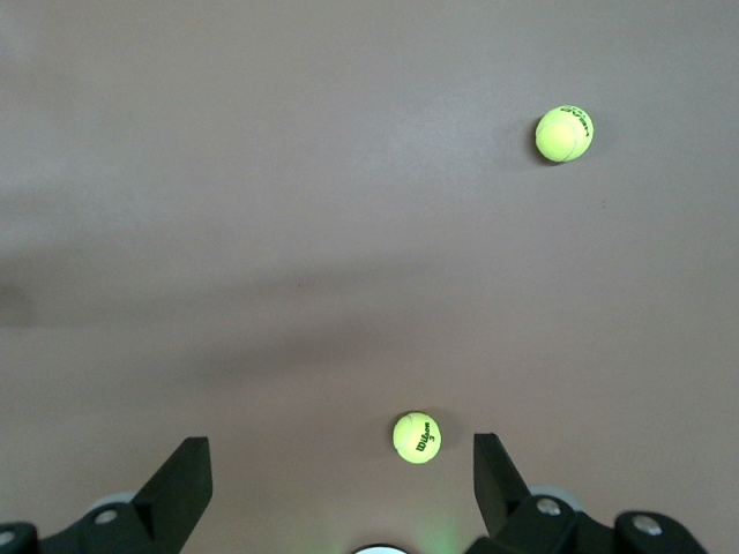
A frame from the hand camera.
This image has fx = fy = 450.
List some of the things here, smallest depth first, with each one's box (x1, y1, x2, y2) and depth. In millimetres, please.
1. yellow tennis ball: [536, 105, 594, 163]; 533 mm
2. yellow tennis ball: [393, 412, 441, 464]; 619 mm

